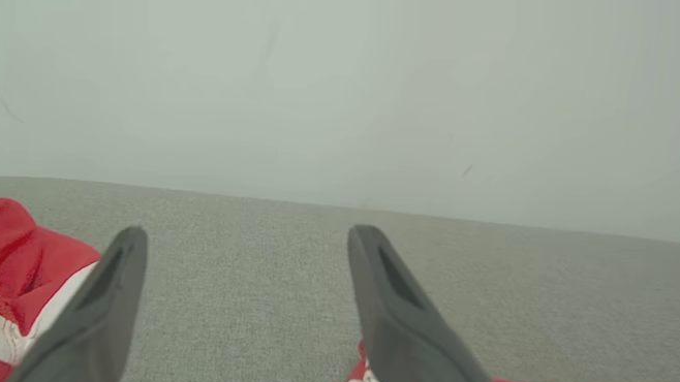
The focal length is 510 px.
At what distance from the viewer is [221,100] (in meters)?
0.61

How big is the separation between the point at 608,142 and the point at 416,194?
0.781ft

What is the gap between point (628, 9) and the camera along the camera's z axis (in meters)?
0.63

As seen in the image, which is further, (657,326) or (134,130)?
(134,130)

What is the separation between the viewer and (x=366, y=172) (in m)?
0.67

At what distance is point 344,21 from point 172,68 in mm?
207

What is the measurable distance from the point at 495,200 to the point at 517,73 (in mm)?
163

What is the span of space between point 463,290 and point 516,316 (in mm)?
38

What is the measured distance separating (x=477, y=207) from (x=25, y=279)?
0.57 m

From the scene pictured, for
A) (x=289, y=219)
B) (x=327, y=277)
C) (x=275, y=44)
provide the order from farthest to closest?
(x=275, y=44) → (x=289, y=219) → (x=327, y=277)

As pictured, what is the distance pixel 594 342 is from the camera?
1.173ft

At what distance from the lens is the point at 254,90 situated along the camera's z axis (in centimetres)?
60.8

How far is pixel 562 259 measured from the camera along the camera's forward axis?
1.559ft

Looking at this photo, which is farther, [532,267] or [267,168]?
[267,168]

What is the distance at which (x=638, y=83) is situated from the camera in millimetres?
667

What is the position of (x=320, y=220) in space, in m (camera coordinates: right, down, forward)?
(-0.018, 0.026, 0.452)

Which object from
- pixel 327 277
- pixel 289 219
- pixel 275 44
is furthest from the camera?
pixel 275 44

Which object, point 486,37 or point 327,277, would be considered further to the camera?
point 486,37

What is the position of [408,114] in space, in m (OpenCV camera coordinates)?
(0.080, -0.092, 0.646)

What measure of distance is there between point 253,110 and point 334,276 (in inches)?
12.32

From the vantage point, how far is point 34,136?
589 mm

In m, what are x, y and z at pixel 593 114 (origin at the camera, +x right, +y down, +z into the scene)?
(0.301, -0.091, 0.676)

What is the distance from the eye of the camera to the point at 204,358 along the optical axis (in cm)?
26.8
